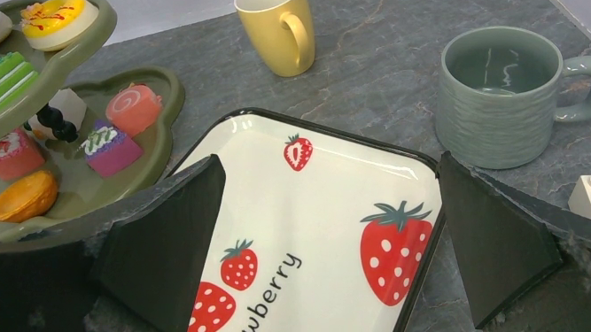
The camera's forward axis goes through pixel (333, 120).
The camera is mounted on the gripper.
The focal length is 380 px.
1. the fingertips are the origin. camera axes are x right, y up, z backward. where is the yellow mug, in centimetres?
(-6.1, 9.8, -29.1)
